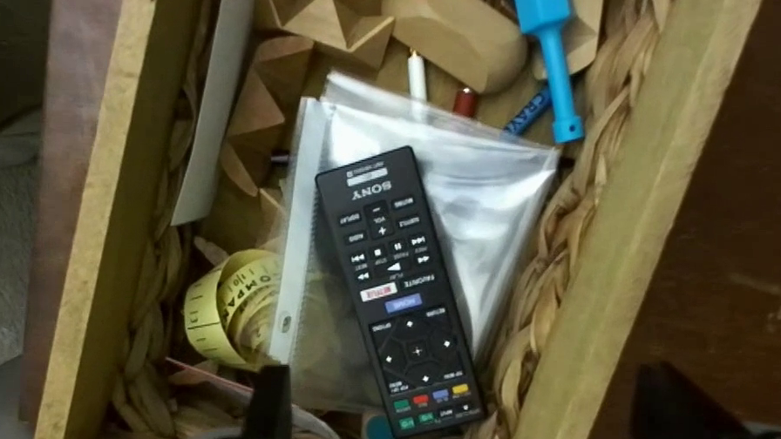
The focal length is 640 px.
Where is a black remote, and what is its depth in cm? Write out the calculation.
Pixel: (402, 290)
Edge pixels: (360, 161), (444, 428)
Size in the image = sqrt((444 - 360)^2 + (428 - 161)^2) = 280 px
Actual size: about 12.7 cm
Depth = focal length * actual size / size in the image = 640 * 12.7 / 280 = 29.0 cm
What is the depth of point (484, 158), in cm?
28.7
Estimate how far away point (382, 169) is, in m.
0.278
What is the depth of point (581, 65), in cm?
28.8
